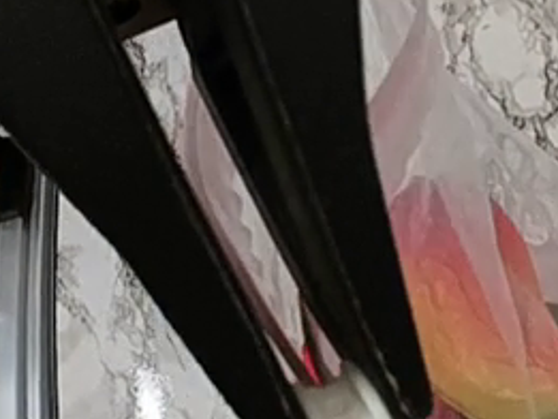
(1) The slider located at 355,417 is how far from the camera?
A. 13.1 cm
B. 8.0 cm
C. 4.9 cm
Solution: B.
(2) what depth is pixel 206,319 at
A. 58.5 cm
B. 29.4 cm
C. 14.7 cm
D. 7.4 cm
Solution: D.
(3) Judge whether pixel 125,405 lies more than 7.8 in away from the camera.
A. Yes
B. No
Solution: A.
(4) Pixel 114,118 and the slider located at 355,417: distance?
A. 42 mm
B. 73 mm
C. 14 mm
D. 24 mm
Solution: A.
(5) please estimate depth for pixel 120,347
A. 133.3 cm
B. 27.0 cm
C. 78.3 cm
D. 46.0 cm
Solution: D.
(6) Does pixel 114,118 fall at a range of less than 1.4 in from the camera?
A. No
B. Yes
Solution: A.
